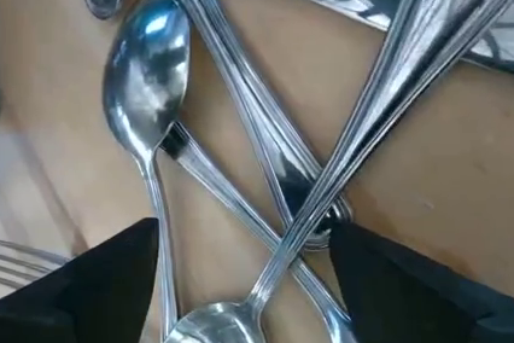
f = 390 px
From the camera's view, compared with the spoon bowl at pixel <209, 341>, is the crossed spoon handles at pixel <307, 220> right or left? Answer: Right
In the image, going from the crossed spoon handles at pixel <307, 220> to the spoon bowl at pixel <209, 341>, is the direction up or down? Answer: Down
